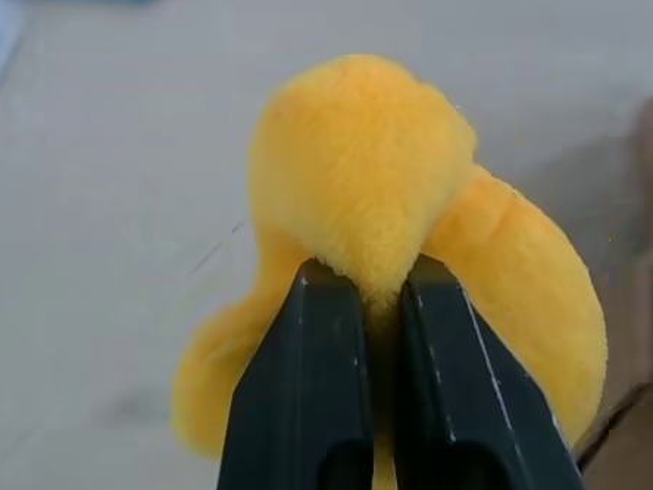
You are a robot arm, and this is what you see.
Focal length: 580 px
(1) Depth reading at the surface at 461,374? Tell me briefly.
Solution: The camera is separated from the surface at 461,374 by 6.5 centimeters.
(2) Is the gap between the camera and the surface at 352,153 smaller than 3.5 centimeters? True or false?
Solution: false
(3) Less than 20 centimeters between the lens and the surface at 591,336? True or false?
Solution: true
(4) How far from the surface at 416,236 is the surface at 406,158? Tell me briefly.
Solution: A string stretched from the surface at 406,158 to the surface at 416,236 would measure 1.2 centimeters.
